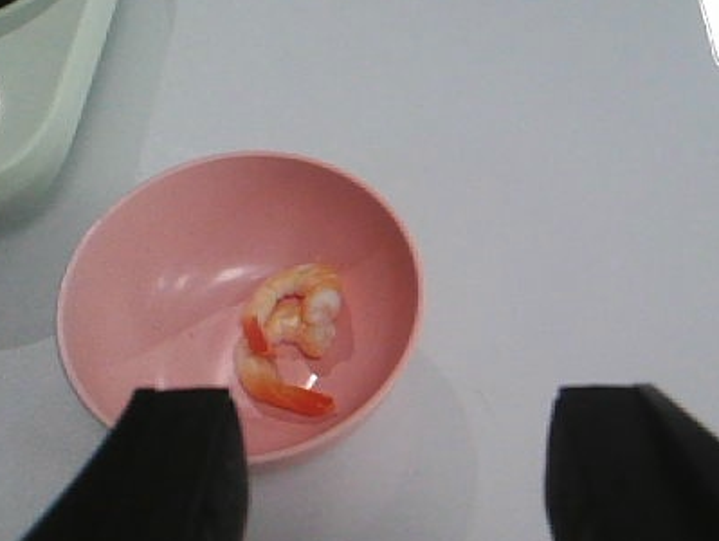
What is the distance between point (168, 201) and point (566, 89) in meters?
0.227

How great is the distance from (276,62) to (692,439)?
1.373ft

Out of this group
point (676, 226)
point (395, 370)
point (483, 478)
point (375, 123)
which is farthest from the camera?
point (375, 123)

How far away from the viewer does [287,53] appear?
485mm

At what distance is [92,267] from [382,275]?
0.374ft

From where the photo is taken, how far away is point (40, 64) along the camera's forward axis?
39.7cm

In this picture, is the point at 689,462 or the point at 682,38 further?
the point at 682,38

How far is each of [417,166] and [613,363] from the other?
135 mm

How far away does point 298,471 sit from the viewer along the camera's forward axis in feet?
1.174

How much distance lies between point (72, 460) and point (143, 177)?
0.470 feet

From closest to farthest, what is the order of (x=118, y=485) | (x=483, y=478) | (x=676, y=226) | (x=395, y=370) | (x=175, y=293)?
(x=118, y=485)
(x=395, y=370)
(x=483, y=478)
(x=175, y=293)
(x=676, y=226)

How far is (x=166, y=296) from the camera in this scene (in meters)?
0.376

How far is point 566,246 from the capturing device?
0.413 metres

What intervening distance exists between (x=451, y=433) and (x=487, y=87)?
198 mm

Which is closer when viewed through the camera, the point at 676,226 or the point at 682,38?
the point at 676,226

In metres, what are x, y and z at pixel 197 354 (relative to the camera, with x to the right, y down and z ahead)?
(-0.068, 0.035, 0.376)

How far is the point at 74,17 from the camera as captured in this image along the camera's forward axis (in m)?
0.414

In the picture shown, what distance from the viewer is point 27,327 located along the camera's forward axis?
1.290 feet

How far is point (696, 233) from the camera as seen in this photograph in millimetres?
417

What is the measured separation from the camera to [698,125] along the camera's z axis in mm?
454

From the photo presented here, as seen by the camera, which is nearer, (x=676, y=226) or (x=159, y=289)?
(x=159, y=289)

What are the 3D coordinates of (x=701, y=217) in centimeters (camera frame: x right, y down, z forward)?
(16.3, -2.5, 42.2)

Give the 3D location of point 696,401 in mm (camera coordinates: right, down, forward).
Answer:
(139, 54, 370)
